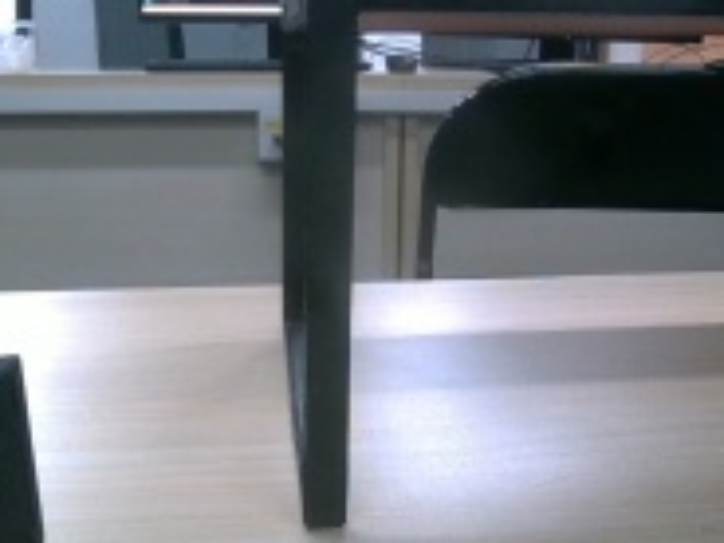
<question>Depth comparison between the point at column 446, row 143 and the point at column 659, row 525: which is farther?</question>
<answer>the point at column 446, row 143</answer>
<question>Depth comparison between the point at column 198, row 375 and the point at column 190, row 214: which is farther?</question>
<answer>the point at column 190, row 214</answer>
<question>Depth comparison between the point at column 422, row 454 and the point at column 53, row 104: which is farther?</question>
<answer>the point at column 53, row 104</answer>
